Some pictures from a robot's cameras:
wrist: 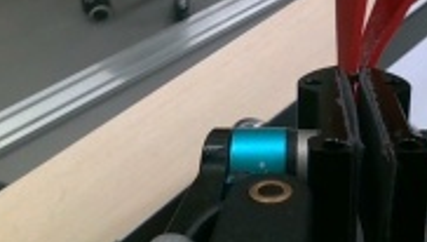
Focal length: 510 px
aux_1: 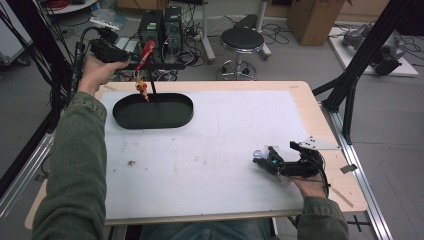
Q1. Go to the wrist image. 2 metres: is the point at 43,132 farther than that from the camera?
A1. No

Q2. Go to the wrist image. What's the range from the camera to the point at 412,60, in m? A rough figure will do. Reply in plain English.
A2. 0.41 metres from the camera.

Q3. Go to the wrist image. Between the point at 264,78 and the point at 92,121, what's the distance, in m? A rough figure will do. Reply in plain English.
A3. Close to 0.77 metres.

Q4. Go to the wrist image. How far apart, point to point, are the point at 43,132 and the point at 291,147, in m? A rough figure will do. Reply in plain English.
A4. About 1.09 metres, straight-line.

